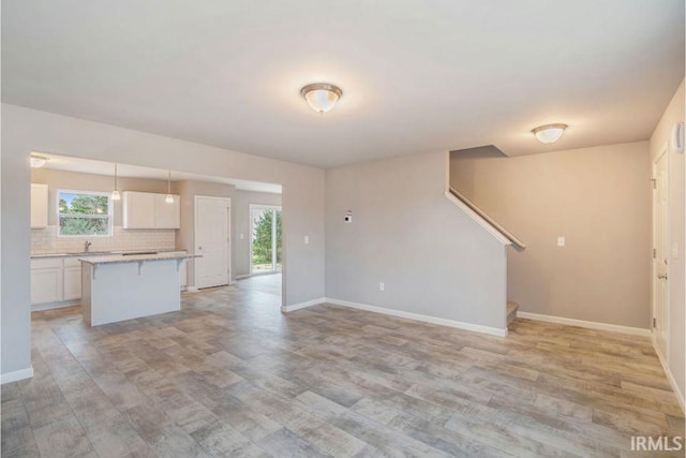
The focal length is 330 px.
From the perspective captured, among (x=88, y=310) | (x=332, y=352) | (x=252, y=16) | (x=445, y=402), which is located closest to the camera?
(x=252, y=16)

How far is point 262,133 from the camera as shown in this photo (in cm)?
379

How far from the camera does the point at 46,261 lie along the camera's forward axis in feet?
18.3

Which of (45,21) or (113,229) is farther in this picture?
(113,229)

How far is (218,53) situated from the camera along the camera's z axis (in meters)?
2.08

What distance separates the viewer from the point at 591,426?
2275mm

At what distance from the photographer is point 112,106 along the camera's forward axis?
9.74ft

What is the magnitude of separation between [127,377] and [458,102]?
3884 mm

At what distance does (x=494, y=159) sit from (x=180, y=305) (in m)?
5.86

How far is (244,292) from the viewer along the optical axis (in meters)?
7.12

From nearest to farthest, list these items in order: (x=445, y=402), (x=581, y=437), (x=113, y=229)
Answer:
(x=581, y=437), (x=445, y=402), (x=113, y=229)

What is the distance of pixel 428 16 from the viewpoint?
1724 millimetres

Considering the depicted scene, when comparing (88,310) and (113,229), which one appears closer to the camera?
(88,310)

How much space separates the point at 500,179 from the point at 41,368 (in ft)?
20.3

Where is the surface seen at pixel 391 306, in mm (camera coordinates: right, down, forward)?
(770, 1219, 5215)

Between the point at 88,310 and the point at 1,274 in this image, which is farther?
the point at 88,310

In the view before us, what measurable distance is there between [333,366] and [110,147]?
3.25 m

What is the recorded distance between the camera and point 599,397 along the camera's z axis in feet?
8.75

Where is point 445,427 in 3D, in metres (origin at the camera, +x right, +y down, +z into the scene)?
(0.71, 1.37, 2.28)

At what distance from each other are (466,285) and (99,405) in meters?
4.11

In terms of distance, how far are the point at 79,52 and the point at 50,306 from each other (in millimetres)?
5544

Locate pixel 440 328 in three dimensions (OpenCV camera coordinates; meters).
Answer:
(1.32, 1.36, 4.49)

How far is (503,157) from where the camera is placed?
17.1 ft
